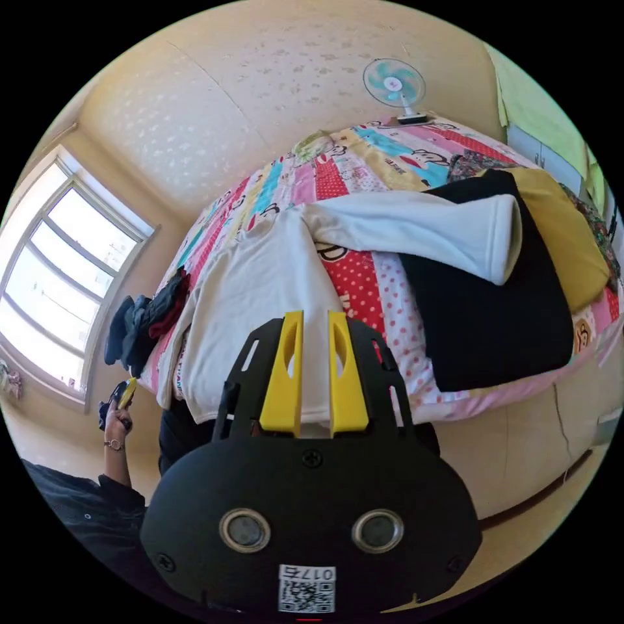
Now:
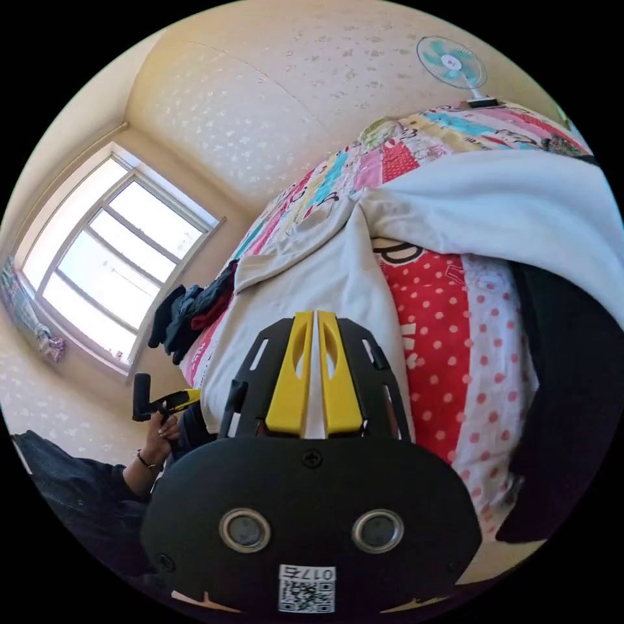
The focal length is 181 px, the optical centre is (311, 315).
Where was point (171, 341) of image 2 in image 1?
[128, 355]
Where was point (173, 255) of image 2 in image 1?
[110, 268]
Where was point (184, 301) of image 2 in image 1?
[136, 311]
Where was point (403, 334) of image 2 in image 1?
[340, 298]
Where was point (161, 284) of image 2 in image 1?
[101, 300]
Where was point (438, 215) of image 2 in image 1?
[356, 227]
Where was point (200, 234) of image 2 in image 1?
[135, 243]
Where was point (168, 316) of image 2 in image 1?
[122, 328]
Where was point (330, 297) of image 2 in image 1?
[288, 285]
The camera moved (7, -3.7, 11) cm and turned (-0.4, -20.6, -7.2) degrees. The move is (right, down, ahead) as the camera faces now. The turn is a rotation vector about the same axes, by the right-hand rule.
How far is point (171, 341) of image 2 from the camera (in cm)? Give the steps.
In image 1: (128, 355)
Lens distortion: too large to triangulate
Estimated depth ≈ 70.9 cm
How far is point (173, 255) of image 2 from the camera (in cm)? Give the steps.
In image 1: (110, 268)
Lens distortion: too large to triangulate
Estimated depth ≈ 150.1 cm
